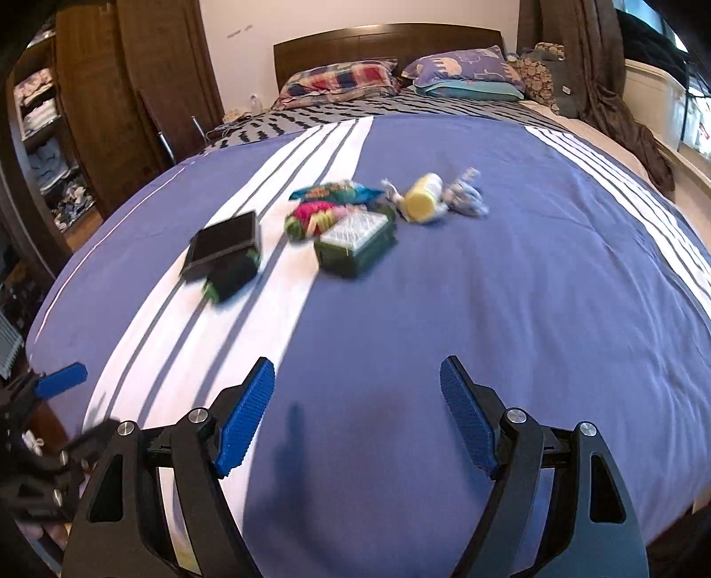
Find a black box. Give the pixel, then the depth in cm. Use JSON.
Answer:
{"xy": [224, 245], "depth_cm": 24.2}

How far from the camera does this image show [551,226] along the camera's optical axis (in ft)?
0.752

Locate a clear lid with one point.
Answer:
[355, 245]

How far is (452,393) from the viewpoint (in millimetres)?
98

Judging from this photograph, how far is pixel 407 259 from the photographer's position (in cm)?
21.5

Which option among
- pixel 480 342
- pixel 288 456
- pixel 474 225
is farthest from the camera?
pixel 474 225

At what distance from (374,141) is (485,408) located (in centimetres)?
53.0

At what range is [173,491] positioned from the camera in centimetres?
10.6

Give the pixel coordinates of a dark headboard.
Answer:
[386, 40]

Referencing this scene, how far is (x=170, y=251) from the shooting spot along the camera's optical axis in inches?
12.13

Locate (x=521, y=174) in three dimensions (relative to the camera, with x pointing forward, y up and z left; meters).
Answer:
(0.330, 0.180, -0.251)

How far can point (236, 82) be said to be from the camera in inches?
57.23

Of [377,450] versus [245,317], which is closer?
[377,450]

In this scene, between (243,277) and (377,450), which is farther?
(243,277)

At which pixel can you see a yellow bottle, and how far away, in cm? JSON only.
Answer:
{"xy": [424, 198], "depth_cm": 23.7}

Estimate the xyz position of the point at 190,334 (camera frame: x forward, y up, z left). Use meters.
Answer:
(0.192, -0.034, 0.133)

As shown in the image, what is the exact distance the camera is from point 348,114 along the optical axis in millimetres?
843

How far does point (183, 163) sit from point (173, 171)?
9.3 centimetres

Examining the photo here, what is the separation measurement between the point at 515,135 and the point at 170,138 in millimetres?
1705

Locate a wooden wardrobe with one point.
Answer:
(111, 89)

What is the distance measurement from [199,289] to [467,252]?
0.800 ft

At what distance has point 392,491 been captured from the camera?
0.103m
